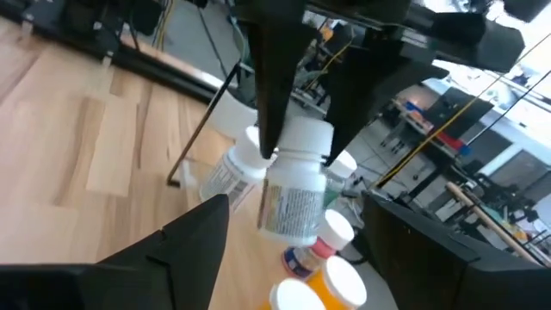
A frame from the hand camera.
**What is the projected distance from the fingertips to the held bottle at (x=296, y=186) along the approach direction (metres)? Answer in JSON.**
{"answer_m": 0.034}

